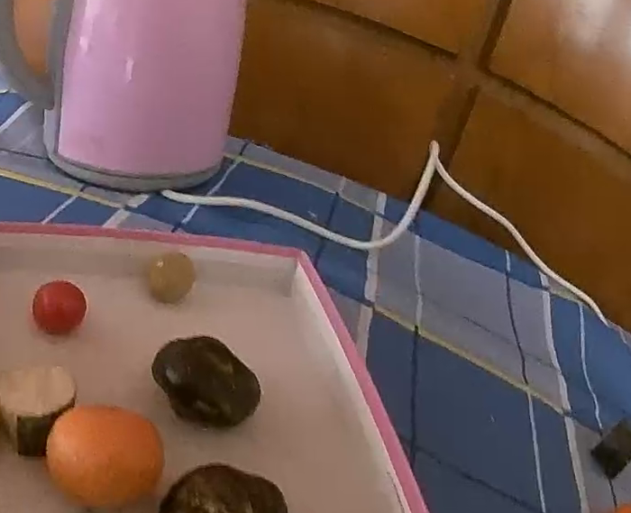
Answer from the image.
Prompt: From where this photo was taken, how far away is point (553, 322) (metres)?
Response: Estimated at 0.47 metres.

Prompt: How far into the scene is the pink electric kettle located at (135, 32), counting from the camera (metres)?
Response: The depth is 0.34 metres.

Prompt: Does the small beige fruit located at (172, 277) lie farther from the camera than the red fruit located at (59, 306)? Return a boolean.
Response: True

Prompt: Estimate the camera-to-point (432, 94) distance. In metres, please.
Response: Approximately 0.53 metres.

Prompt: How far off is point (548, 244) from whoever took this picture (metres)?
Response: About 0.57 metres from the camera.

